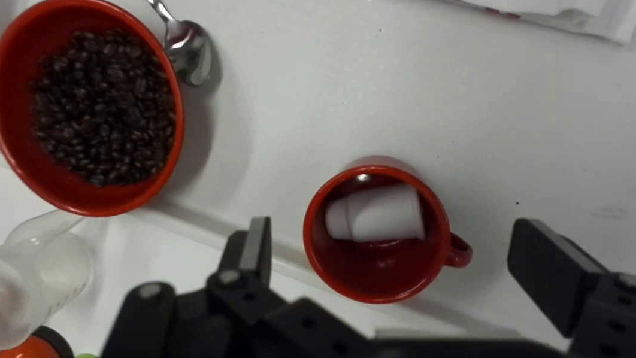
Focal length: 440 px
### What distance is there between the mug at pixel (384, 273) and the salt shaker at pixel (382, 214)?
48 mm.

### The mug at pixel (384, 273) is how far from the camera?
333 mm.

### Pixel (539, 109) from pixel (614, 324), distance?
259 mm.

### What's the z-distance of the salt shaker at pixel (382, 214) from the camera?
319 mm.

